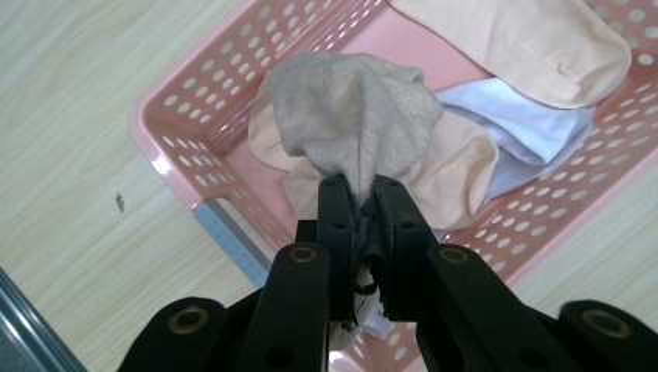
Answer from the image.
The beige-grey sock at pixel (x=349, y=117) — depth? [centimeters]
12.2

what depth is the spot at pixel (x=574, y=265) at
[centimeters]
25.9

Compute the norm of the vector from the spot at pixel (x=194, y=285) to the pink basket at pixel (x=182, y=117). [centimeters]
13.5

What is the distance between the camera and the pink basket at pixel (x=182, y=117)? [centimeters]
21.8

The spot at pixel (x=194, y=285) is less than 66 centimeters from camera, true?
Yes.

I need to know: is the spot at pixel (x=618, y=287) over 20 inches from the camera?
No.

